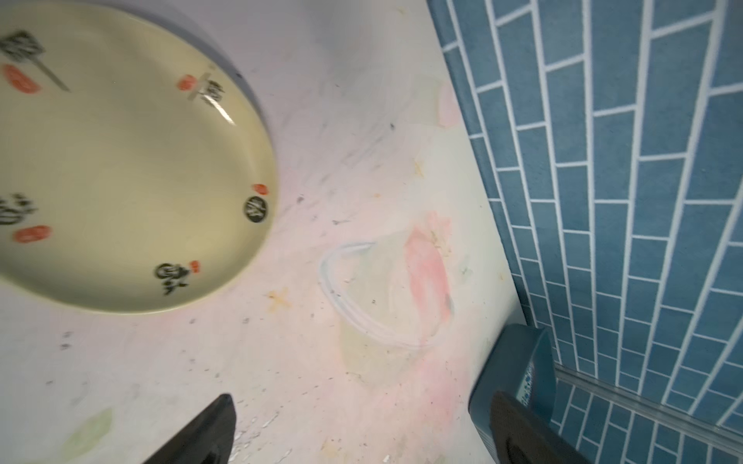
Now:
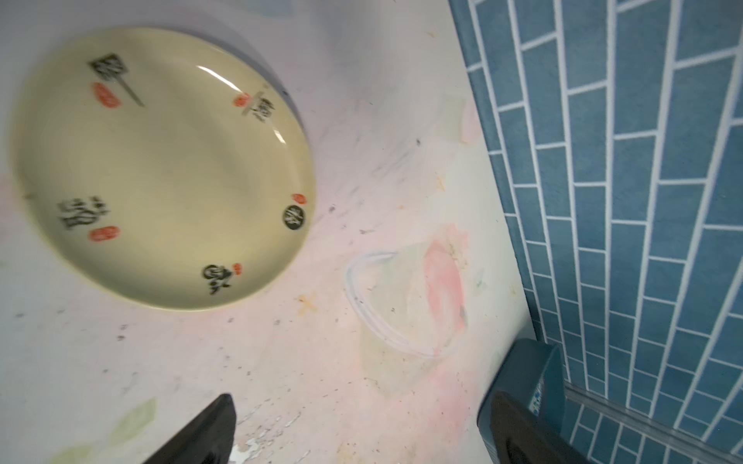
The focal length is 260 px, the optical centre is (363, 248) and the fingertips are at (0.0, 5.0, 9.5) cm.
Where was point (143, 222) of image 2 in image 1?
[78, 220]
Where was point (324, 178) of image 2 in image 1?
[288, 166]
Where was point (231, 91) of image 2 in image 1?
[173, 72]
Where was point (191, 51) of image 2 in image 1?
[120, 28]
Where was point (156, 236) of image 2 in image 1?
[95, 235]
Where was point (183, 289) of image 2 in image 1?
[132, 290]
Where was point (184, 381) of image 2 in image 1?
[144, 388]
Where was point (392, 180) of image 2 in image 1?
[366, 167]
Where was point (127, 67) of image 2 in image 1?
[43, 46]
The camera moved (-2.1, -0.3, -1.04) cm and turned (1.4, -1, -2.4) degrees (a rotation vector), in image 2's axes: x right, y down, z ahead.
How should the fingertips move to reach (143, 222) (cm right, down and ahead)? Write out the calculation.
Match in image 1: (78, 220)
Lens distortion: small
Without the rotation = (78, 220) rotated by (-1.4, 1, 2.4) degrees = (90, 215)
Shift in x = 90 − 143 = -53 px
Pixels from centre = 90 − 363 = -273 px
Depth = (focal length × move right − pixels from centre × move ahead) / shift = (260 × (-2.1) − (-273) × (-1.04)) / (-53) = (-546 − 283.92) / (-53) = -829.92 / (-53) = 15.7 cm
Right of the camera = (x − centre x) × depth / focal length = (143 − 363) × 15.7 / 260 = -13.3 cm
Down from the camera = (y − centre y) × depth / focal length = (222 − 248) × 15.7 / 260 = -1.6 cm
Offset = (right, down, depth) − fingertips = (-13.3, -1.6, 15.7) − (0.0, 5.0, 9.5) = (-13.3, -6.6, 6.2) cm
Would closing now pinch that exact spot? no
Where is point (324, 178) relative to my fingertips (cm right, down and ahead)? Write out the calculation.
Match in image 1: (288, 166)
Lens distortion: small
Without the rotation = (288, 166) rotated by (-1.4, 1, 2.4) degrees = (297, 170)
Shift in x = 297 − 324 = -27 px
Pixels from centre = 297 − 363 = -66 px
Depth = (focal length × move right − pixels from centre × move ahead) / shift = (260 × (-2.1) − (-66) × (-1.04)) / (-27) = (-546 − 68.64) / (-27) = -614.64 / (-27) = 22.8 cm
Right of the camera ≈ -3.4 cm
Down from the camera ≈ -5.8 cm
Offset = (right, down, depth) − fingertips = (-3.4, -5.8, 22.8) − (0.0, 5.0, 9.5) = (-3.4, -10.8, 13.3) cm
Would closing now pinch that exact spot? no
